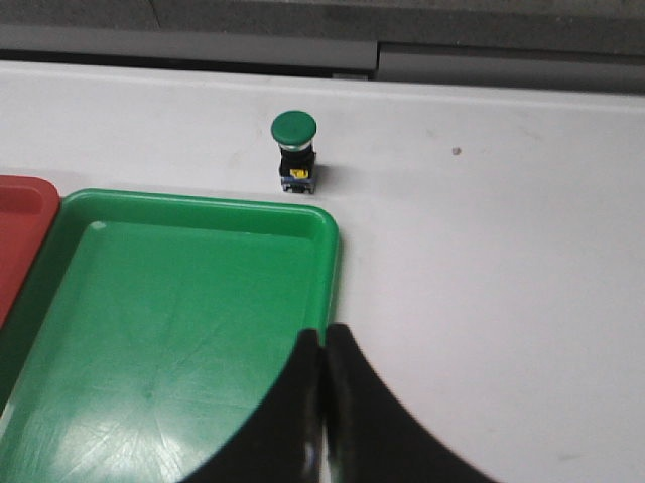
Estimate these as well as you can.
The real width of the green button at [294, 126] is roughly 3.6 centimetres.
